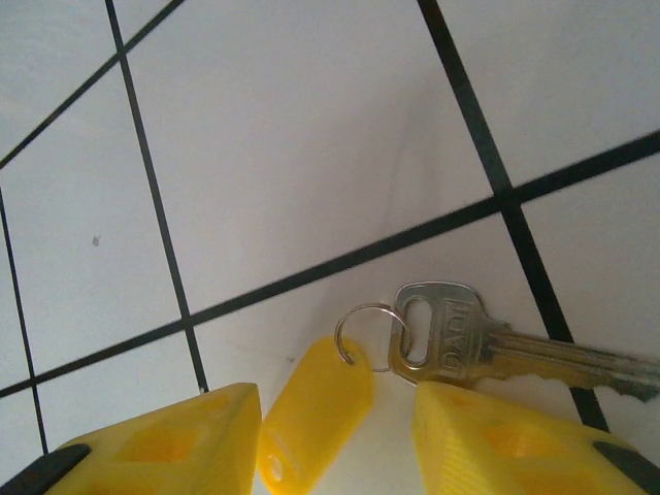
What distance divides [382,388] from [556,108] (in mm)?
72

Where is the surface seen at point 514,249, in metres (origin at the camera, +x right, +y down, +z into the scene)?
(0.038, -0.001, 0.085)

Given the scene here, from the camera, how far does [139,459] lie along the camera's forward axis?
67mm

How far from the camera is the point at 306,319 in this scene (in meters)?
0.109

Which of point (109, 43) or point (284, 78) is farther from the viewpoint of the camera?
point (109, 43)

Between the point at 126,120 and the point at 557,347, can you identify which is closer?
the point at 557,347

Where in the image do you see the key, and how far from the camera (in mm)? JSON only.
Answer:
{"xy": [485, 345], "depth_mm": 87}

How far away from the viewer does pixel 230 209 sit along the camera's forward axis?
0.121 metres

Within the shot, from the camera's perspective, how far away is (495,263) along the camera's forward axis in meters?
0.086

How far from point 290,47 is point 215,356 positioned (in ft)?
0.302

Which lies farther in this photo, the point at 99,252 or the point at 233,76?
the point at 99,252

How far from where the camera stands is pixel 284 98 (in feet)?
0.368

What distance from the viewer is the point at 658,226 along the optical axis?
0.240 feet

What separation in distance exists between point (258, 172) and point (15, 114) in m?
0.143

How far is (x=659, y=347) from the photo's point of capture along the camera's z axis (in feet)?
0.240

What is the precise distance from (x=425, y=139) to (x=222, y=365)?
86 millimetres

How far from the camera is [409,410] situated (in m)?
0.095

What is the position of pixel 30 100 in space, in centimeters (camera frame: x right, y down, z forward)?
(-13.0, -6.6, 17.5)
